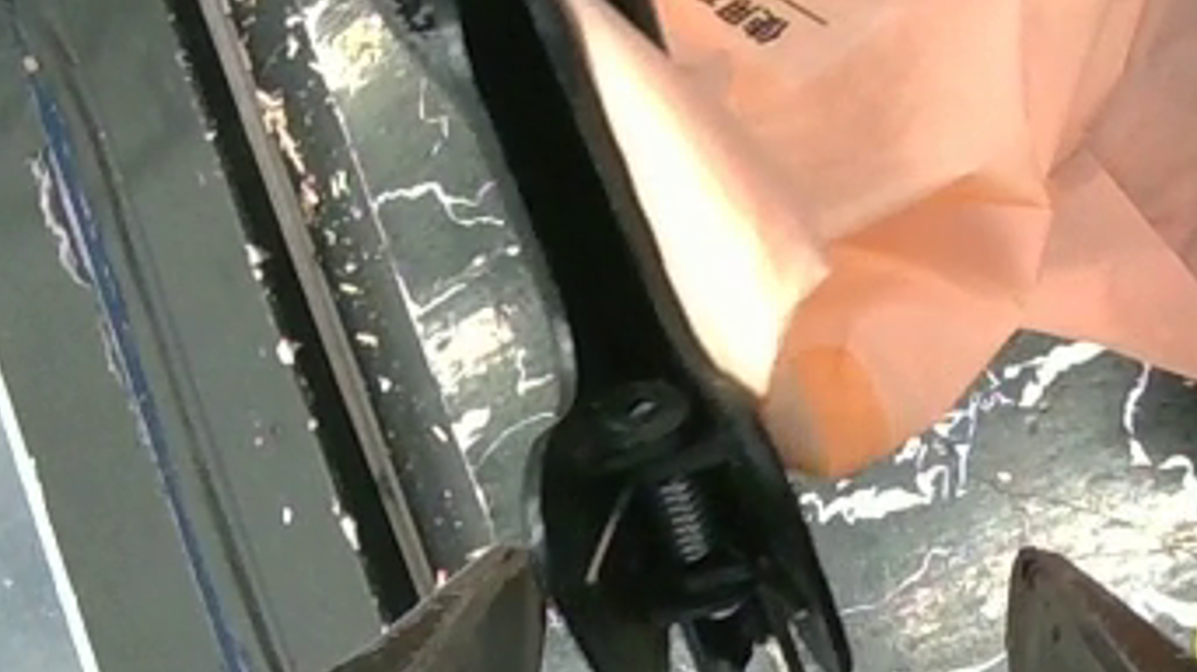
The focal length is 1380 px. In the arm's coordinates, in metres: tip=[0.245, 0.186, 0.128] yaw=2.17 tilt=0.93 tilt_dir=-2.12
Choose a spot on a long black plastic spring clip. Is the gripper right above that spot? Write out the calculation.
Long black plastic spring clip: at (663, 523)
Going straight down, the gripper lands at: (781, 592)
Error right in the image ≈ 0.000 m
Error up in the image ≈ 0.010 m
Image right, in the arm's axes = (cos(yaw), sin(yaw)) = (cos(2.17), sin(2.17)) = (-0.564, 0.826)
Image up, in the arm's axes = (-sin(yaw), cos(yaw)) = (-0.826, -0.564)
Move = error right × image right + error up × image up = 0.000 × (-0.564, 0.826) + 0.010 × (-0.826, -0.564) = (-0.008, -0.006) m
Goal = tip + move = (0.245, 0.186) + (-0.008, -0.006) = (0.237, 0.180) m
Length of the move = √((-0.008)² + (-0.006)²) = 0.010 m
Lined up (within 0.02 m)? 0.010 < 0.02, so yes
